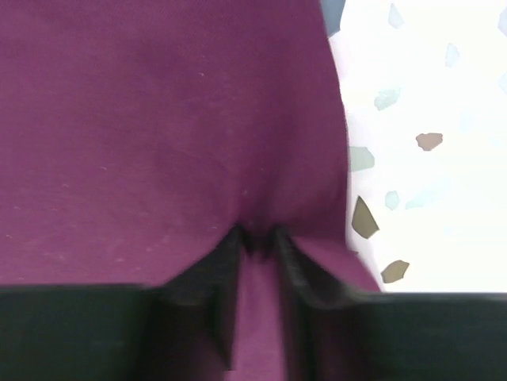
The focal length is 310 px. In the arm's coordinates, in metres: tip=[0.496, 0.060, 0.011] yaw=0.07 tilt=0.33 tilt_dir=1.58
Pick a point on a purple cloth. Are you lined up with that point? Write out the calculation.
Purple cloth: at (164, 122)
Spot straight below the gripper: (256, 232)
Error right in the image: about -0.035 m
Error up in the image: about 0.056 m
Image right, in the arm's axes = (cos(yaw), sin(yaw)) = (cos(0.07), sin(0.07)) = (0.998, 0.070)
Image up, in the arm's axes = (-sin(yaw), cos(yaw)) = (-0.070, 0.998)
Move = error right * image right + error up * image up = -0.035 * (0.998, 0.070) + 0.056 * (-0.070, 0.998) = (-0.039, 0.053) m
Goal = tip + move = (0.496, 0.060) + (-0.039, 0.053) = (0.457, 0.113) m
Distance to move = sqrt((-0.039)^2 + 0.053^2) = 0.066 m
Lined up (within 0.02 m)? 0.066 >= 0.02, so no
